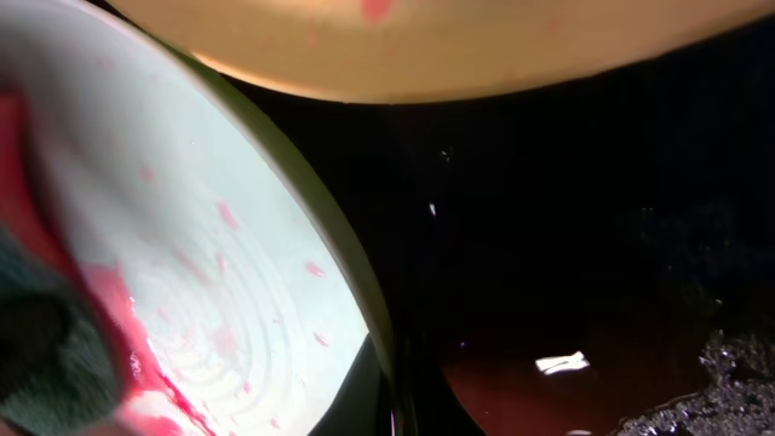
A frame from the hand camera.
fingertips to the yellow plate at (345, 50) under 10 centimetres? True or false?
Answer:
true
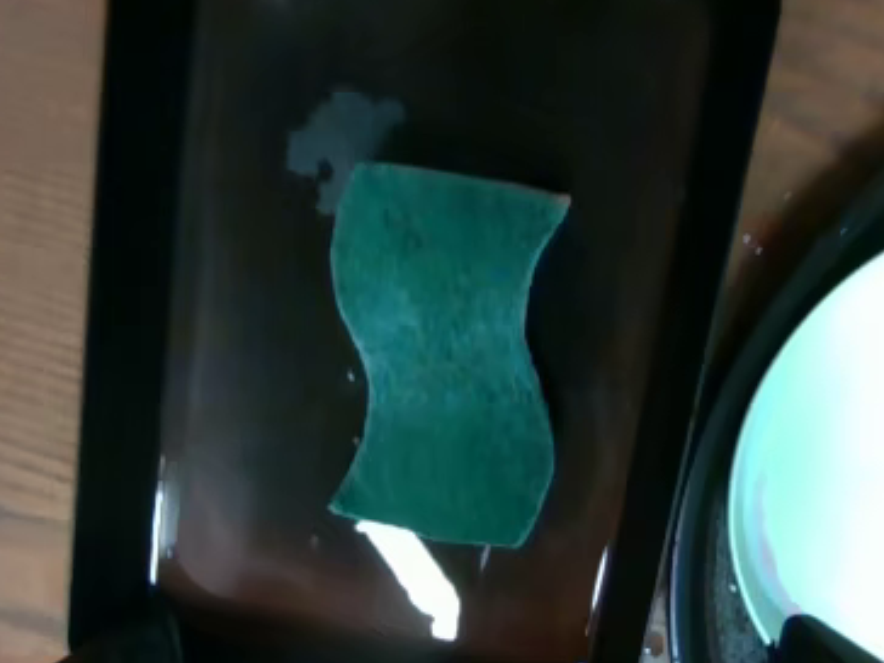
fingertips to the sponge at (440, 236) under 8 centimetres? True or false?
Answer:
false
